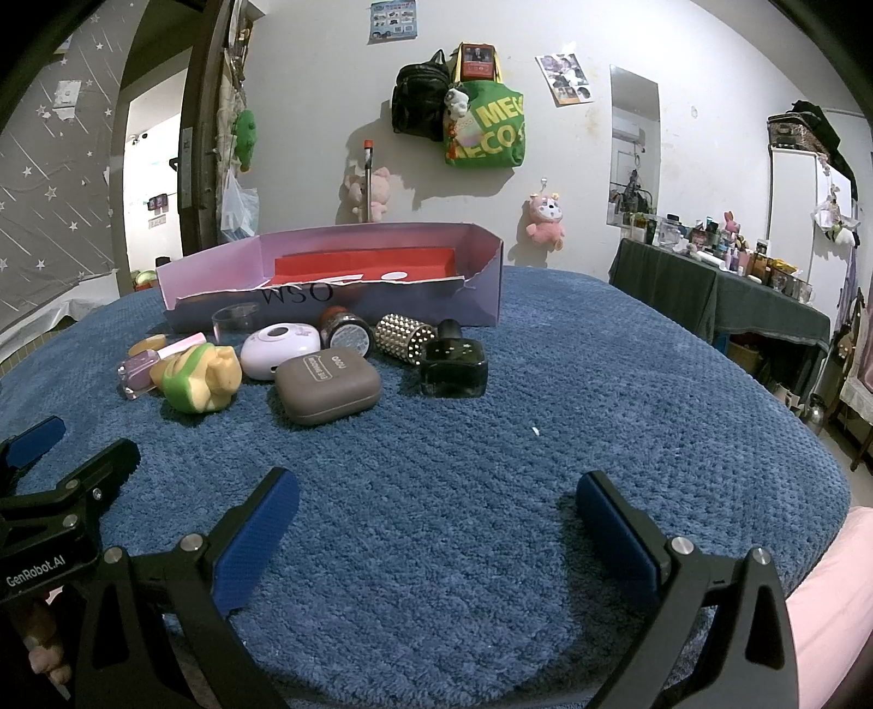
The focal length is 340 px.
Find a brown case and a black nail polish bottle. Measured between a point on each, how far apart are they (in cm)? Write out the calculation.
Brown case: pixel (326, 385), depth ≈ 14.3 cm
Black nail polish bottle: pixel (453, 367), depth ≈ 16.2 cm
Difference across the image ≈ 5.8 cm
Depth difference = 16.2 − 14.3 = 1.9 cm
Distance = √(difference across the image² + depth difference²) = √(5.8² + 1.9²) = 6.1 cm
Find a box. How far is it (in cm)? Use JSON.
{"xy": [238, 271], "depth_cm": 37.3}
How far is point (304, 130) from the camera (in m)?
1.091
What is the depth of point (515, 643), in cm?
6.4
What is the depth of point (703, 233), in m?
1.145
